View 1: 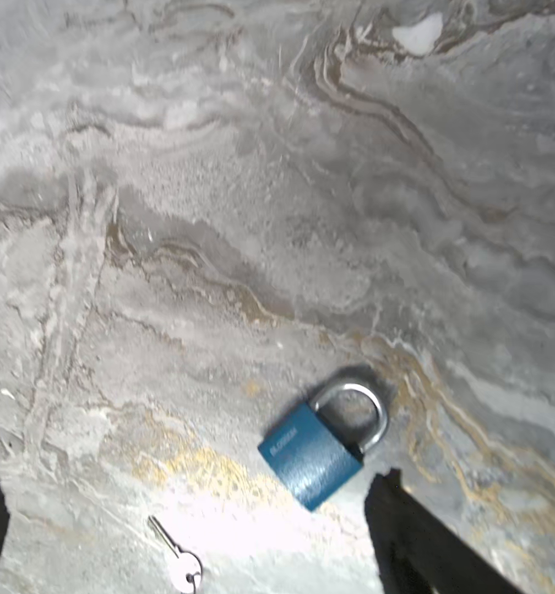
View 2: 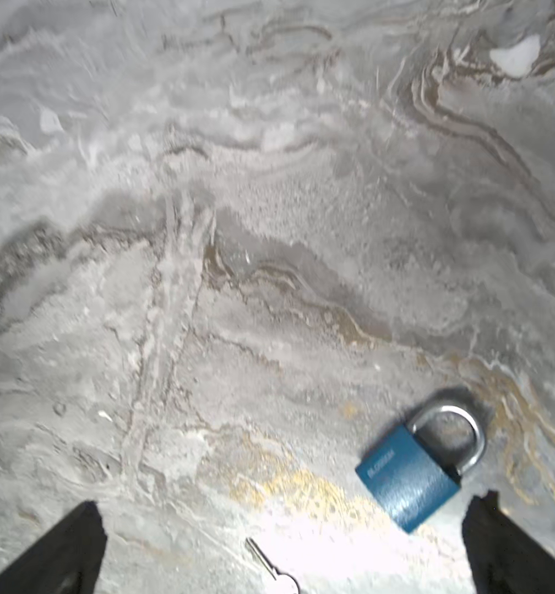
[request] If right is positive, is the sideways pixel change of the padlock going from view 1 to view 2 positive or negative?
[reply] positive
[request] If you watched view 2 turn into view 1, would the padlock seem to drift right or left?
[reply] left
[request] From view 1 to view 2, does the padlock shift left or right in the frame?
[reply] right
